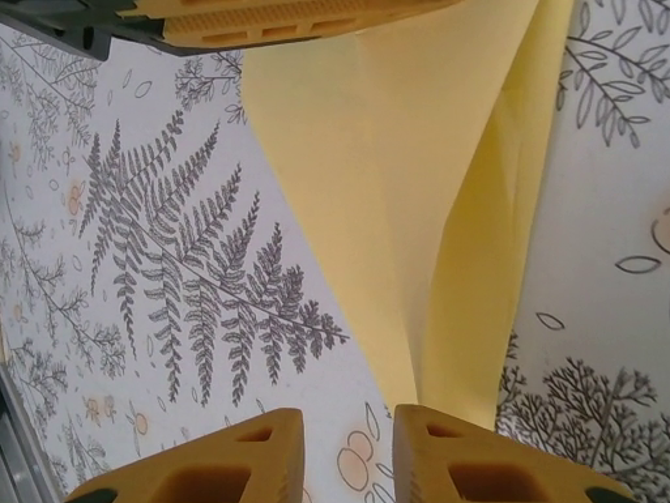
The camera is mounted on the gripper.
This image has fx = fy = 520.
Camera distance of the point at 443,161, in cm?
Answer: 11.5 centimeters
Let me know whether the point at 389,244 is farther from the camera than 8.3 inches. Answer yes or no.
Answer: no
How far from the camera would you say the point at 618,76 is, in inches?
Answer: 3.6 inches
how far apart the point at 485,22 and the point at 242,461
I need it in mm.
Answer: 94 millimeters
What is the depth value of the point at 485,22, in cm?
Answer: 10.5 centimeters
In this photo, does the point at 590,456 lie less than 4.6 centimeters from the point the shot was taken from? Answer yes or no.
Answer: no
